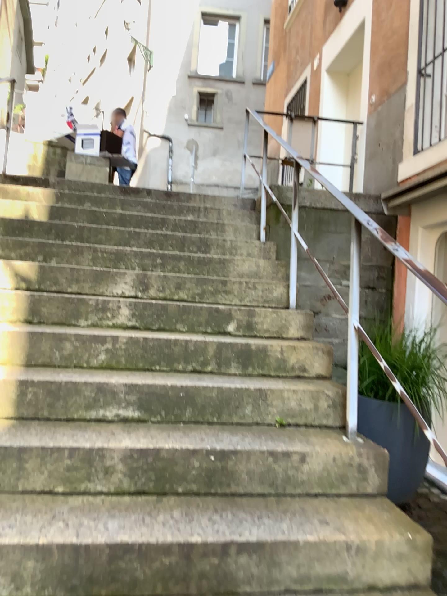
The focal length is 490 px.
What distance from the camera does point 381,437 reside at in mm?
2838

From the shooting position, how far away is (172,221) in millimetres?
4004

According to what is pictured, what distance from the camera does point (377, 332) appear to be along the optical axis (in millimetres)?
3180

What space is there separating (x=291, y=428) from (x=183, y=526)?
72 centimetres

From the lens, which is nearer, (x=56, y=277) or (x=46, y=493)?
(x=46, y=493)

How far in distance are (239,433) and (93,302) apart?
119 cm

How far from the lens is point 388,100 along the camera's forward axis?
4.50 m

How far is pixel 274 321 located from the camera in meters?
2.81

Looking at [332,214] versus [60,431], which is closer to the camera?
[60,431]

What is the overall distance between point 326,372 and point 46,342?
1373 mm

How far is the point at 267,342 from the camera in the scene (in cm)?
262

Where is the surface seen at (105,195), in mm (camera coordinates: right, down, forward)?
(-1078, -907, 4449)

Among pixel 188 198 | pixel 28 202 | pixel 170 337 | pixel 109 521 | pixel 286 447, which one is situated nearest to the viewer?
pixel 109 521

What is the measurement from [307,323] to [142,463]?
1432mm

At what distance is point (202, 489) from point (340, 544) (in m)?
0.50

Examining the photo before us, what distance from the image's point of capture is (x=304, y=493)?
71.7 inches

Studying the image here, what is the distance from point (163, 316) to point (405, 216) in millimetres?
2327

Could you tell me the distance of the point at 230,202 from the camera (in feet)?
15.5

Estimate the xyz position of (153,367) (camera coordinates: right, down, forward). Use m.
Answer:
(-0.33, 0.34, 2.32)

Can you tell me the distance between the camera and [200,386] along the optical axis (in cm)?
221

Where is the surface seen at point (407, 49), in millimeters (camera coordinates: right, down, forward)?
(1581, -2137, 4270)

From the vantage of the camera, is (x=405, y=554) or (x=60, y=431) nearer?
(x=405, y=554)

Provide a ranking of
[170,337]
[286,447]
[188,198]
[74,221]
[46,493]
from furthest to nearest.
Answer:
[188,198]
[74,221]
[170,337]
[286,447]
[46,493]
